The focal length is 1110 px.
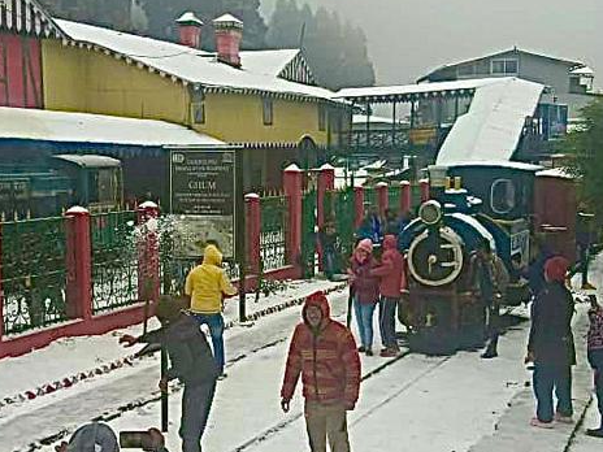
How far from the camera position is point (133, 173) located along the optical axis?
30203 millimetres

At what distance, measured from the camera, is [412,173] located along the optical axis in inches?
1440

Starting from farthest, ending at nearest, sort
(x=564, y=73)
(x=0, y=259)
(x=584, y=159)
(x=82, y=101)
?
(x=564, y=73) > (x=82, y=101) > (x=584, y=159) > (x=0, y=259)

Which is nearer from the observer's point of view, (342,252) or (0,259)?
(0,259)

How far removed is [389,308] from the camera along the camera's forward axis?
15.1 m

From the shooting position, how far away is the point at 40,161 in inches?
976

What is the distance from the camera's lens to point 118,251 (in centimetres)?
1643

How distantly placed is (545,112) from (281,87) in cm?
1706

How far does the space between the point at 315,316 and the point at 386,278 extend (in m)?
6.78

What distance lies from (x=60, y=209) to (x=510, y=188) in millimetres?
10402

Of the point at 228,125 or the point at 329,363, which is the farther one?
the point at 228,125

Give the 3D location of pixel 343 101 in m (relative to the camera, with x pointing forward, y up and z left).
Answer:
(43.04, 4.74, -1.60)

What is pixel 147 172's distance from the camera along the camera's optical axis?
30.5 m

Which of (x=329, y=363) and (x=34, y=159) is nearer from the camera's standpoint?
(x=329, y=363)

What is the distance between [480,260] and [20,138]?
11.6 meters

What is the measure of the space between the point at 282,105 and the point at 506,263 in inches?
882

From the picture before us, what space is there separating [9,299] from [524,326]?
827cm

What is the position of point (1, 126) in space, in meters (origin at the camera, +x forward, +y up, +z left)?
(23.92, 2.15, 6.48)

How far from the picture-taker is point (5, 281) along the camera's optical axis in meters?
13.9

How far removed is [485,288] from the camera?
1512 centimetres

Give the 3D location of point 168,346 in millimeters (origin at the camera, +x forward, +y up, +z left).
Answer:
(8047, -875, 970)

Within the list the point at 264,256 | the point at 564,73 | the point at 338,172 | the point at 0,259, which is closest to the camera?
the point at 0,259

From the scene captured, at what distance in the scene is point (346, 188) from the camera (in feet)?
85.9
